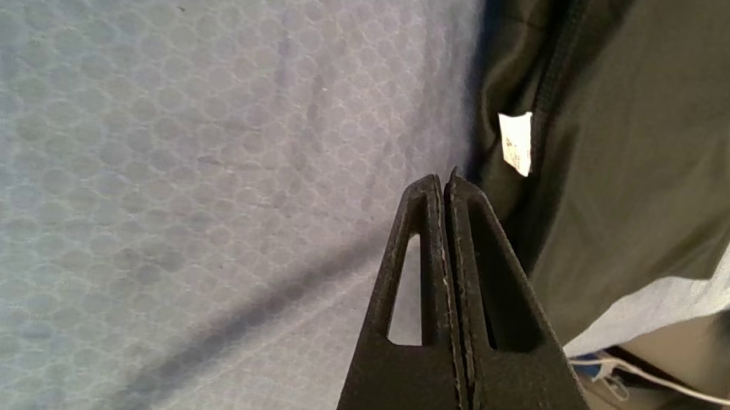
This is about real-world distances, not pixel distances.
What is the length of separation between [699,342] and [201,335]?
1220 mm

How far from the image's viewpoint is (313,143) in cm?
18.8

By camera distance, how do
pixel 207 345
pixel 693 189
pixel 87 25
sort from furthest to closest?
pixel 693 189 > pixel 207 345 > pixel 87 25

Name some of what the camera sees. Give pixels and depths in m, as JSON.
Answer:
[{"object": "label", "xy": [515, 143], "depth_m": 0.210}]

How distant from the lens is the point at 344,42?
177 millimetres

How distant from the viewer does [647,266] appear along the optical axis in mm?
325

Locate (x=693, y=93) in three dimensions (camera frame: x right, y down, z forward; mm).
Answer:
(173, -59, 255)

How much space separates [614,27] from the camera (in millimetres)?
196

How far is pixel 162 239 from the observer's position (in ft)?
0.542

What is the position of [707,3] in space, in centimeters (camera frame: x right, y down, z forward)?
(16.3, -9.7, 23.0)

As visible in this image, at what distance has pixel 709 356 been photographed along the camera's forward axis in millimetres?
1057

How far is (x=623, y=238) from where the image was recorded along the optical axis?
0.283 metres

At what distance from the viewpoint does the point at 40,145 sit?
0.137 m

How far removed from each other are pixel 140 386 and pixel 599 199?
21.9 centimetres

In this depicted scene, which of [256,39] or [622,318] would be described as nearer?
[256,39]

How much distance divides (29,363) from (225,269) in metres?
0.061

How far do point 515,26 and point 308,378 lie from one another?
0.569 feet
